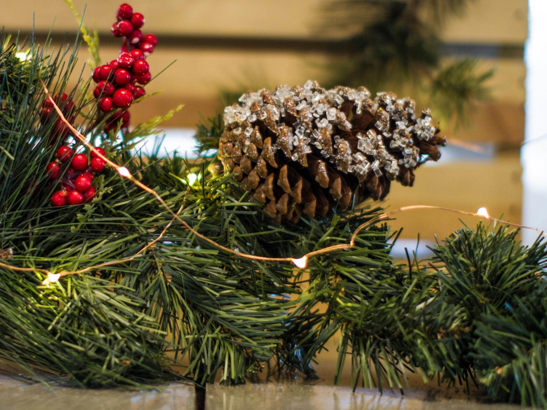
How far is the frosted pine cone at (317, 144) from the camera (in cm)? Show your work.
Endpoints: (223, 166), (435, 125)
Real size ≈ 10.5 cm
Size in the image = √((435 - 223)² + (166 - 125)²) = 216 px
Focal length ≈ 1740 px
Depth = focal length × real size / size in the image = 1740 × 10.5 / 216 = 84.6 cm
